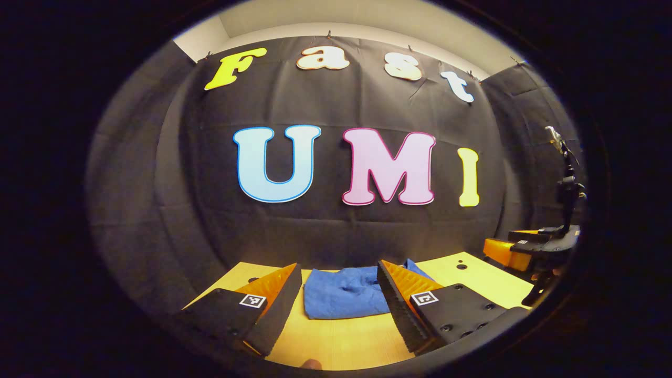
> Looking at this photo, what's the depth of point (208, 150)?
Looks like 53.3 cm.
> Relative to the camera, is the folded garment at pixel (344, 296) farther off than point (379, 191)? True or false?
false
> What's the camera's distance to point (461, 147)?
54.2 cm from the camera.
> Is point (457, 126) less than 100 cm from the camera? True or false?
true
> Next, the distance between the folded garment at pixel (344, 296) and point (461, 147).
Close to 77.1 cm.
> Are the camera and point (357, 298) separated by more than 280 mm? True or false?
true
